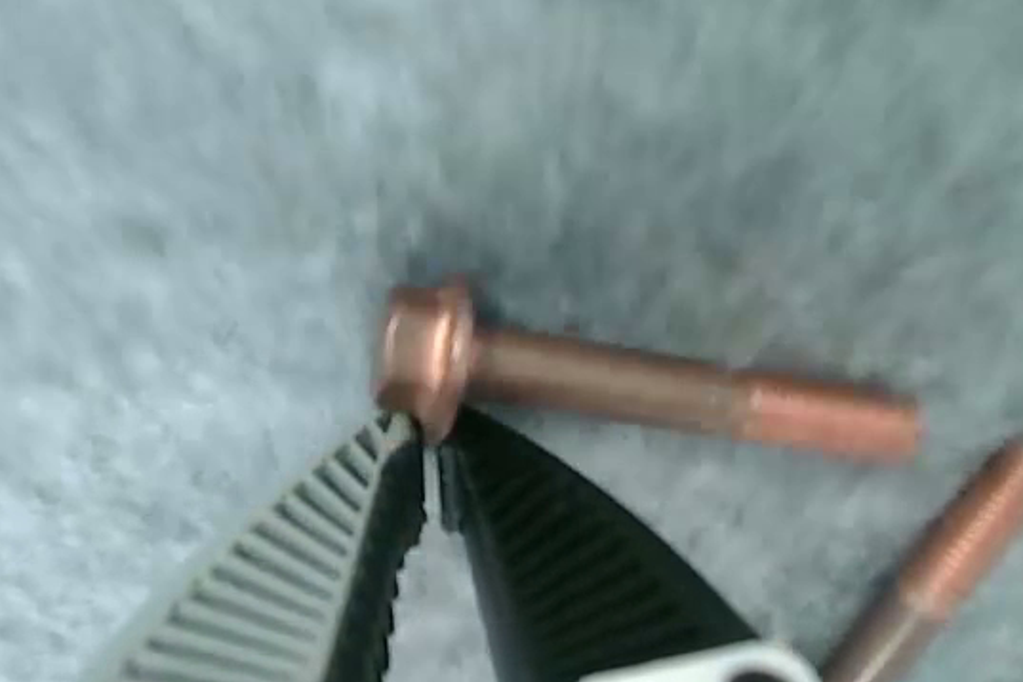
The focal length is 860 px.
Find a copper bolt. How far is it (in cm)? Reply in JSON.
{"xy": [650, 389], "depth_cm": 10.8}
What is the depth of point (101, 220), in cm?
9.8
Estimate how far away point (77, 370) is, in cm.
10.9
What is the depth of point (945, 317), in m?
0.105
